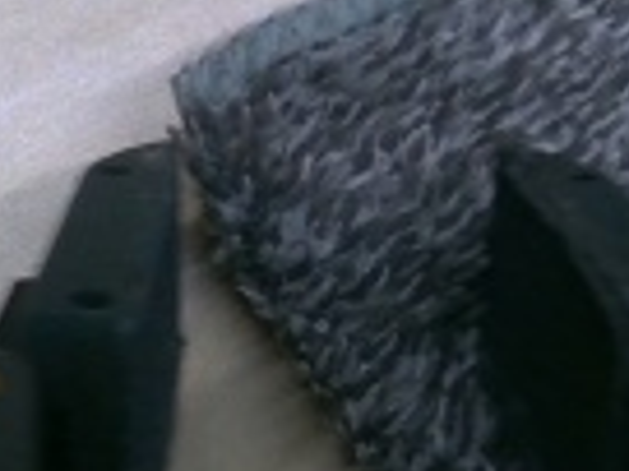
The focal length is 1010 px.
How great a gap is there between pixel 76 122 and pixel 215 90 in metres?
0.027

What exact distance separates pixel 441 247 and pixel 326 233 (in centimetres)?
1.1

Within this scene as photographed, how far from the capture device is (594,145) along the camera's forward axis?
103 millimetres

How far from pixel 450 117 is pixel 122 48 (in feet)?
0.141

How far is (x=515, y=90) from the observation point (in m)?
0.103

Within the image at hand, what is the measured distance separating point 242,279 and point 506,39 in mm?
37

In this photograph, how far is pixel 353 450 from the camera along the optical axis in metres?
0.101

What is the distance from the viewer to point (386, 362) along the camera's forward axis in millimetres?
95

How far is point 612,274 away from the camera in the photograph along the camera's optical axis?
76mm

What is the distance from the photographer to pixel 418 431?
0.093 meters

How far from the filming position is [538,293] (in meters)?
0.085

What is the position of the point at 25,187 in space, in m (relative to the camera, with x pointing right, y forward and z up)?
(-0.033, 0.113, 0.006)

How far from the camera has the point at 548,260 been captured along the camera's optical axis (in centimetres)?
8.3

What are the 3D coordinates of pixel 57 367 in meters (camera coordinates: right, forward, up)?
(-0.018, 0.070, -0.009)

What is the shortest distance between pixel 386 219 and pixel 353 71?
0.016 meters

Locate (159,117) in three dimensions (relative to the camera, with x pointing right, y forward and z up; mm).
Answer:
(-19, 119, 14)

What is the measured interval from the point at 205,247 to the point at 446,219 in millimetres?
24

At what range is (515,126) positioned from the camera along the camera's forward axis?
0.334 ft
